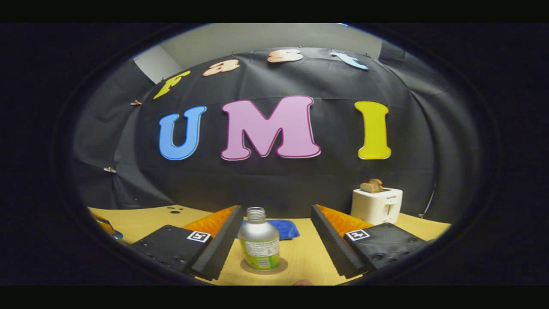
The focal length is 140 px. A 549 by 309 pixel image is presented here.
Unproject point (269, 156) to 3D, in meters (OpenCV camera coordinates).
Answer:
(-0.007, -0.046, 0.503)

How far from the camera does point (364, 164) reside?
0.45 m

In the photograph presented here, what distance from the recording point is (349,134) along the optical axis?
17.76 inches

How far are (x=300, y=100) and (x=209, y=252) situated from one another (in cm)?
54.8

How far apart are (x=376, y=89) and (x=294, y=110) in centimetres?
42.6

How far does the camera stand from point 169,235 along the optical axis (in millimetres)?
64

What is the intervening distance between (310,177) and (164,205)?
790 millimetres

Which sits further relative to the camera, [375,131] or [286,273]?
[375,131]

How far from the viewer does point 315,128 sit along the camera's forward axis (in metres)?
0.47

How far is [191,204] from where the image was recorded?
58.3 cm

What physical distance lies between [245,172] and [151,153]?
0.61 m

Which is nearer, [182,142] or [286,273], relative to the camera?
[286,273]

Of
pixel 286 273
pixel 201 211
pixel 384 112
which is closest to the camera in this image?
pixel 286 273

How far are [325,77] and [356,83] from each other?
140mm

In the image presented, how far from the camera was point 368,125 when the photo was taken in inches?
17.02

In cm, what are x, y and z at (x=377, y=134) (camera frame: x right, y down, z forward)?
(42.0, -15.0, 42.9)

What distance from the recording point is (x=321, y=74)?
1.445 ft

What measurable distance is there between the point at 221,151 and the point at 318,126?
38.3 cm

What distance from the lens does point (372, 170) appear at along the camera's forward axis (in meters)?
0.45

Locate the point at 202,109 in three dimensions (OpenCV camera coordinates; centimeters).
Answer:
(-30.4, -29.4, 52.5)

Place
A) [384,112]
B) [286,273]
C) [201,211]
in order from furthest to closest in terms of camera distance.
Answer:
[201,211], [384,112], [286,273]

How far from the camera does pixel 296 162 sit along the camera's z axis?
491 millimetres
